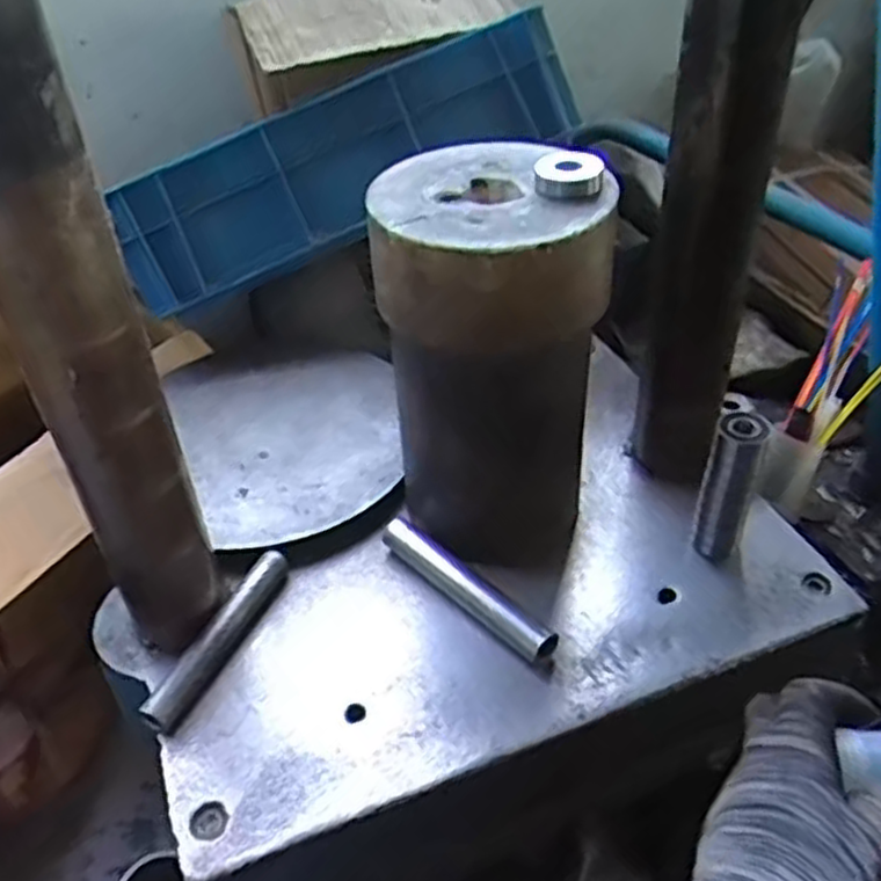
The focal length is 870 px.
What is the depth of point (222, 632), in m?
0.557
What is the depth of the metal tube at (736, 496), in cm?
58.4
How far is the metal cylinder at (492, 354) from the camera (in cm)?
57.6
